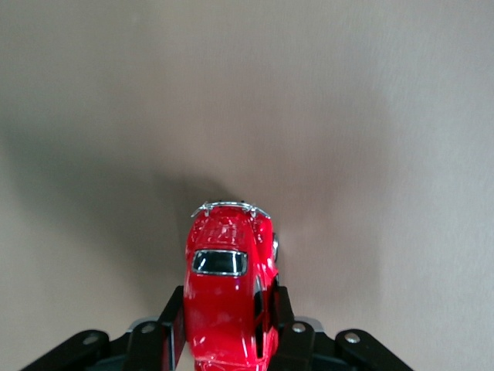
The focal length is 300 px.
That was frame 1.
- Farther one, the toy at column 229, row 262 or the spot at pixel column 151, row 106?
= spot at pixel column 151, row 106
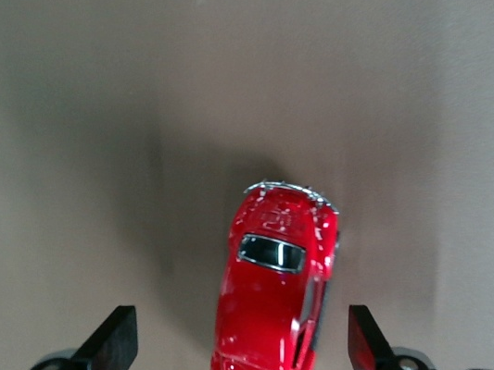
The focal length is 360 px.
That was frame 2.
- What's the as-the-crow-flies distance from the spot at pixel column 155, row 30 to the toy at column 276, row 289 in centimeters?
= 12.1
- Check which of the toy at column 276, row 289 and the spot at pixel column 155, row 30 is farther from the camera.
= spot at pixel column 155, row 30
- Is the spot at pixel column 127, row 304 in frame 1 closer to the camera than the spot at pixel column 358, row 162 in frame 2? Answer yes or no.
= No.
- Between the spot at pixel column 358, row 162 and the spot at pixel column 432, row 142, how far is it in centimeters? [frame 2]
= 2.8
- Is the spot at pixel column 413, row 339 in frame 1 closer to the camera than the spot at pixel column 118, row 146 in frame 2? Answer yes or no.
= Yes.
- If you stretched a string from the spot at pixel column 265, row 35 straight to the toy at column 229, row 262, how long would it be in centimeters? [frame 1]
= 10.2
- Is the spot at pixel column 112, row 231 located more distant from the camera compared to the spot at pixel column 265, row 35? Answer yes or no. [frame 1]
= Yes.
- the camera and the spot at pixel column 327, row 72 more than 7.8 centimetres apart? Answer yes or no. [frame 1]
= Yes.
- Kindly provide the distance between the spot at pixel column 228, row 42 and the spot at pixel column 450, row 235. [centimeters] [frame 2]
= 11.8
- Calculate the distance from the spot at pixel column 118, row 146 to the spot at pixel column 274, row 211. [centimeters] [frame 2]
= 9.1
